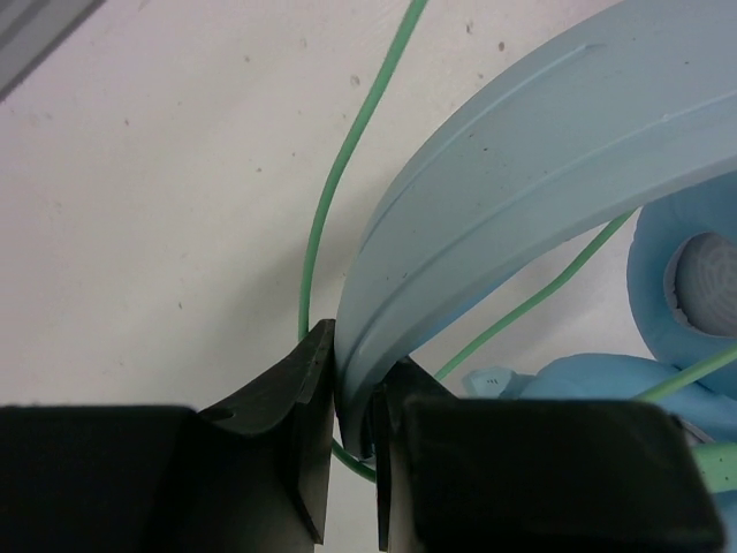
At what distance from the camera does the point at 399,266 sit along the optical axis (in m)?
0.10

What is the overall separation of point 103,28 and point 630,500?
0.42 m

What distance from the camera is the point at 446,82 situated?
326 millimetres

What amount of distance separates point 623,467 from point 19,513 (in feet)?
0.14

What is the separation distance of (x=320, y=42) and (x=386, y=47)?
4.8cm

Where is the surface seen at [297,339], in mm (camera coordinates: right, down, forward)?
(-55, 50, 366)

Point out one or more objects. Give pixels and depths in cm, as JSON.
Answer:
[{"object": "headband", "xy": [518, 173], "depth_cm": 8.5}]

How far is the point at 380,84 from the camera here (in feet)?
1.07

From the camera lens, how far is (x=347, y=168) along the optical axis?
1.119 feet

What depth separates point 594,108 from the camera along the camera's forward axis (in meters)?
0.08

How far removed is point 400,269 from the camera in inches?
3.90

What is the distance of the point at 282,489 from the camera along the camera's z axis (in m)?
0.06

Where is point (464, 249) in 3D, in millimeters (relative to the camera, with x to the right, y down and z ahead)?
(20, -6, 88)

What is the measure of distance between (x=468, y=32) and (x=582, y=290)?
0.21 metres

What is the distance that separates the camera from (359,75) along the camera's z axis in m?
0.33

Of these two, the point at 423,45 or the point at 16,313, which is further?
the point at 16,313

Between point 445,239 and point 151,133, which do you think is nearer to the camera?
point 445,239
